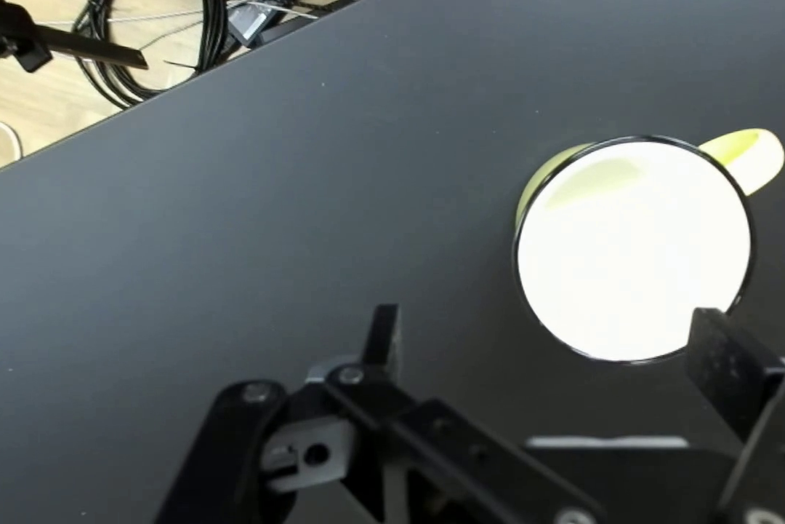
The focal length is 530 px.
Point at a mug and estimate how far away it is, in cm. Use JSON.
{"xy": [634, 241], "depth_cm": 21.8}
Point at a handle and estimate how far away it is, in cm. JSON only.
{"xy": [746, 150], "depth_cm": 22.3}
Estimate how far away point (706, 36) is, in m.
0.277
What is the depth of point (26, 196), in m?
0.322
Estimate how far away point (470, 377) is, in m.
0.330
